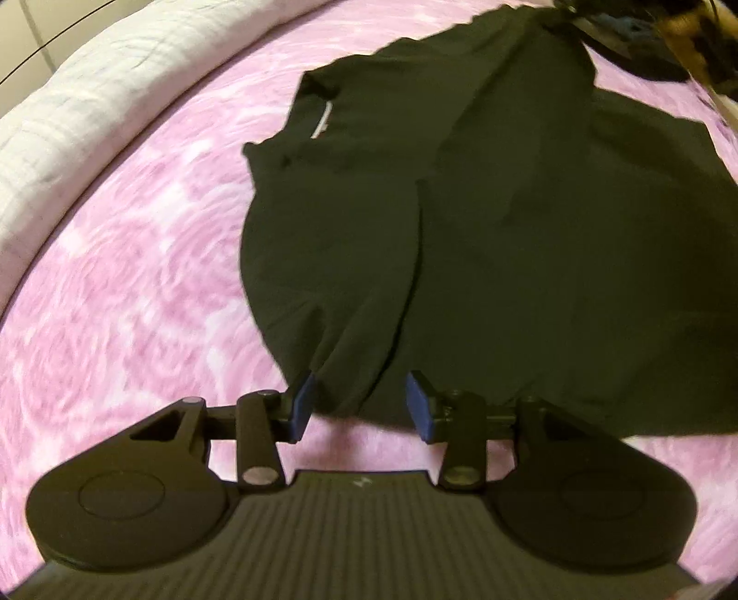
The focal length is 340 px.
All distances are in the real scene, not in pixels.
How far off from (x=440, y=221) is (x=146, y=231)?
26.6cm

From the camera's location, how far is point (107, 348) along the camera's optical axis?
0.223m

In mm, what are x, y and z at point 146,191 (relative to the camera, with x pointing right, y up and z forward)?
(-240, 117, 311)

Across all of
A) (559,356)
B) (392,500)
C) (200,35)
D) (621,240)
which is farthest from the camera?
(200,35)

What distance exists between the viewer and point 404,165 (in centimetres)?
28.1

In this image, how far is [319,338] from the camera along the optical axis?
0.688 feet

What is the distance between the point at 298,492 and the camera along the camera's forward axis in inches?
2.36

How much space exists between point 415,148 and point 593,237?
0.174 meters

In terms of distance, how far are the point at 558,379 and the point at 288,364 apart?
16.4cm

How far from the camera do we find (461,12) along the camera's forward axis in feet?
1.865

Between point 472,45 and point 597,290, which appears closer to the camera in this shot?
point 597,290

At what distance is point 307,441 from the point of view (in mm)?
183

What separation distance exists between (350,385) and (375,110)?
285 millimetres

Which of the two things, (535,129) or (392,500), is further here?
(535,129)

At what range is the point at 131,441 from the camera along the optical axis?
6.5cm

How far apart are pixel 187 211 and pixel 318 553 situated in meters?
0.309

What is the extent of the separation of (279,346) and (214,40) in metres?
0.525

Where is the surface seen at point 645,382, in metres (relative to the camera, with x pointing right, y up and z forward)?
(0.189, -0.057, 0.171)

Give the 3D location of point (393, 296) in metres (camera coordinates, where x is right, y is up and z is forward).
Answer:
(0.018, 0.001, 0.219)

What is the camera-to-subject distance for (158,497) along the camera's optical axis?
1.99 inches

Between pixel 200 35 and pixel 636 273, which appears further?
pixel 200 35

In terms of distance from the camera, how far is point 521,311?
20.6 centimetres

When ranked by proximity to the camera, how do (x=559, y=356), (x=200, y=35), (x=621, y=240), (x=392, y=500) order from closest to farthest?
(x=392, y=500) < (x=559, y=356) < (x=621, y=240) < (x=200, y=35)
